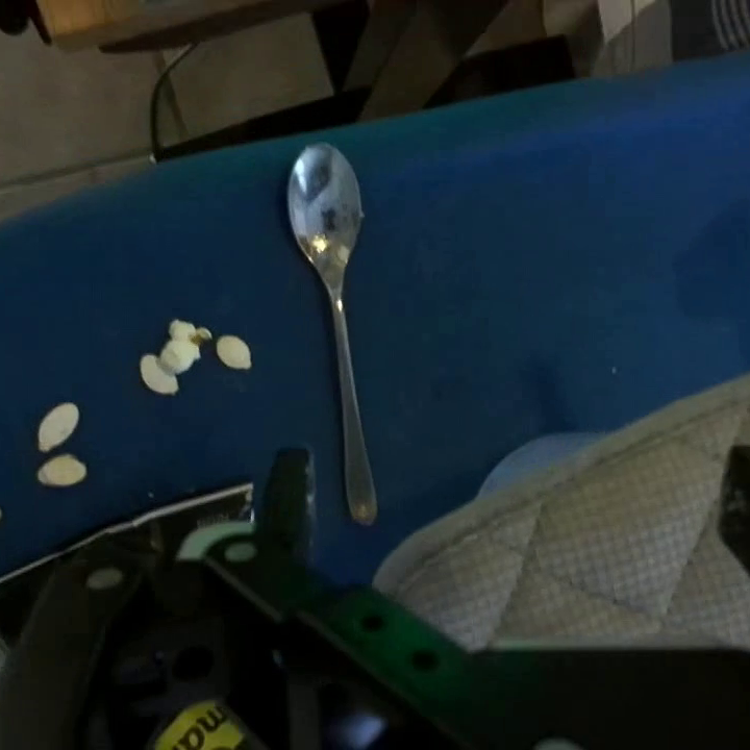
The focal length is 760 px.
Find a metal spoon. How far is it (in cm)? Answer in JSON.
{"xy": [343, 339], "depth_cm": 35.5}
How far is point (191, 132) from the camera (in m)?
1.147
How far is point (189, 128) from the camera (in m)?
1.146
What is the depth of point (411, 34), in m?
0.674
